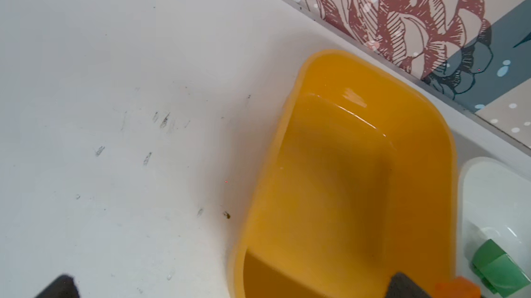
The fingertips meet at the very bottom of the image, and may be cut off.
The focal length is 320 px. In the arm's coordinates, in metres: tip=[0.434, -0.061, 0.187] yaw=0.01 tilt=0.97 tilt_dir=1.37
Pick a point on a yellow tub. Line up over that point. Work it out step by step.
Yellow tub: at (352, 210)
Spot straight below the gripper: (160, 284)
Error right in the image: about 0.175 m
Error up in the image: about 0.057 m
Image right, in the arm's axes = (cos(yaw), sin(yaw)) = (cos(0.01), sin(0.01)) = (1.000, 0.010)
Image up, in the arm's axes = (-sin(yaw), cos(yaw)) = (-0.010, 1.000)
Move = error right * image right + error up * image up = 0.175 * (1.000, 0.010) + 0.057 * (-0.010, 1.000) = (0.174, 0.059) m
Target = tip + move = (0.434, -0.061) + (0.174, 0.059) = (0.608, -0.002) m
Distance to move = sqrt(0.174^2 + 0.059^2) = 0.184 m
Lined up already (within 0.02 m)? 0.184 >= 0.02, so no
